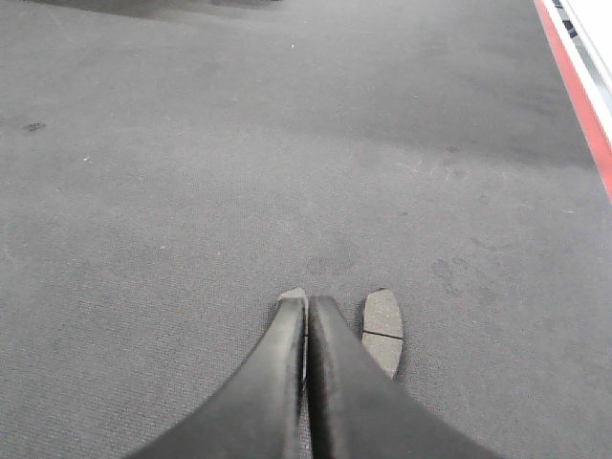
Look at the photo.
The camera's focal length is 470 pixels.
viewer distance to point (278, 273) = 18 in
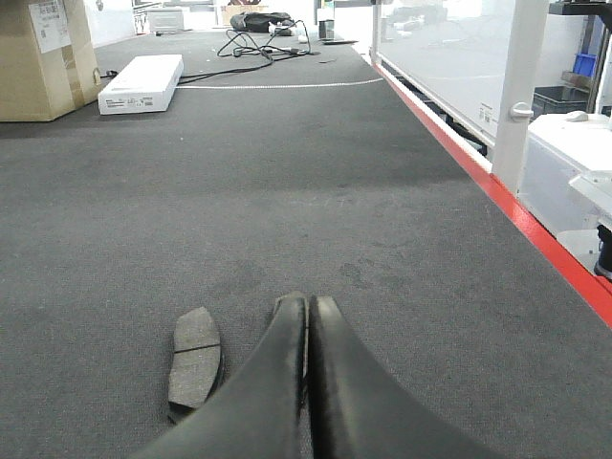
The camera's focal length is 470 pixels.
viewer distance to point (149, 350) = 14 in
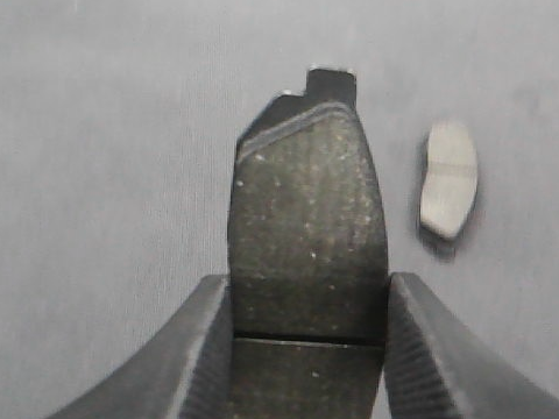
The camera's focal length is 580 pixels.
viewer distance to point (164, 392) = 3 in
